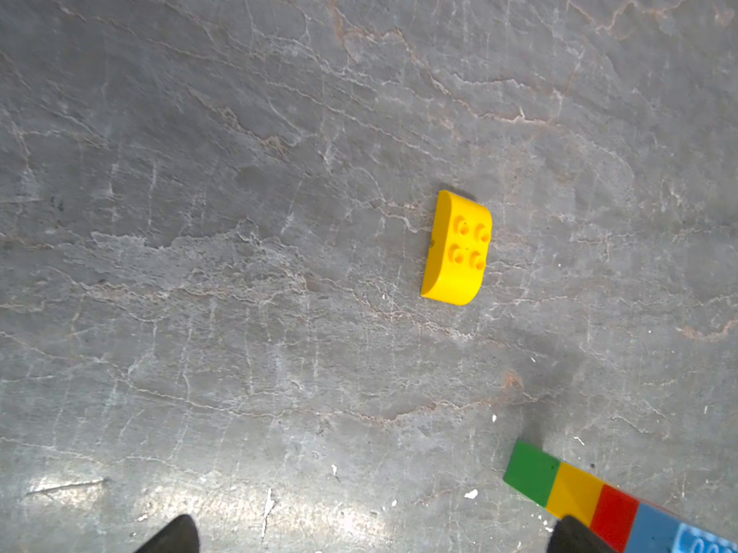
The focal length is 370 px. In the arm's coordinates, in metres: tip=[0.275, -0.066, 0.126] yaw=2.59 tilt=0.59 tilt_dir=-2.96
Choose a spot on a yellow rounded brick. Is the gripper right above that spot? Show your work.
Yellow rounded brick: at (458, 247)
Spot straight below the gripper: (280, 401)
Offset right in the picture ~ 0.100 m
Offset up in the picture ~ 0.080 m
Picture right, in the arm's axes = (cos(yaw), sin(yaw)) = (cos(2.59), sin(2.59)) = (-0.852, 0.524)
Picture up, in the arm's axes = (-sin(yaw), cos(yaw)) = (-0.524, -0.852)
Move = offset right * picture right + offset up * picture up = 0.100 * (-0.852, 0.524) + 0.080 * (-0.524, -0.852) = (-0.127, -0.016) m
Target = tip + move = (0.275, -0.066) + (-0.127, -0.016) = (0.148, -0.082) m
Distance to move = sqrt((-0.127)**2 + (-0.016)**2) = 0.128 m
Lined up (within 0.02 m)? 0.128 >= 0.02, so no
